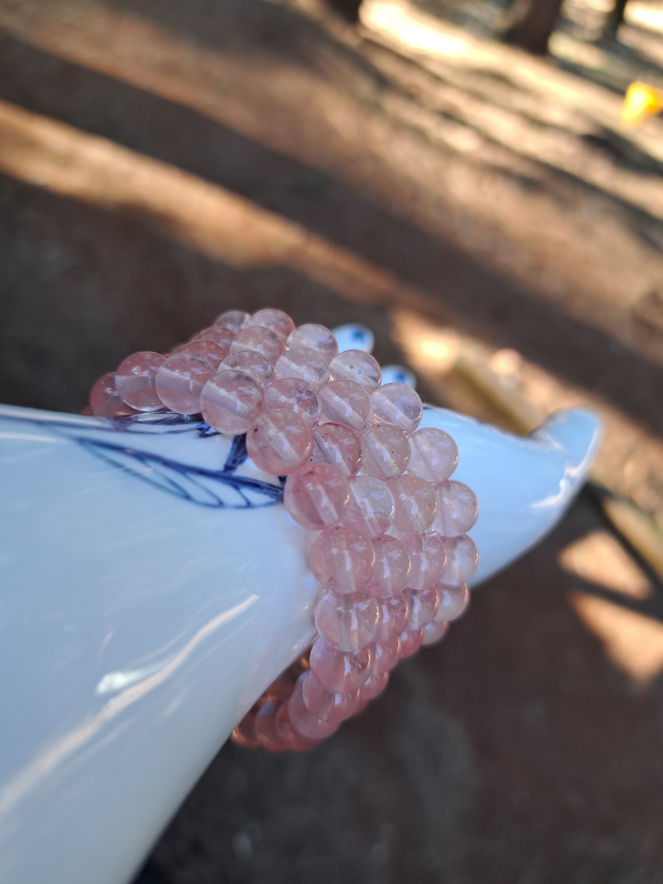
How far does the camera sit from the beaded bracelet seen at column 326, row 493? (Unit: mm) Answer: 110 mm
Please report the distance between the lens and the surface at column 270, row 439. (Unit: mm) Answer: 111 mm
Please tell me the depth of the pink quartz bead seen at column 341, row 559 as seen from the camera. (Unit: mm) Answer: 111 mm
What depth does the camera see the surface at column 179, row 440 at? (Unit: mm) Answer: 116 mm
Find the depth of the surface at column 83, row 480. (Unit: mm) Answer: 107 mm
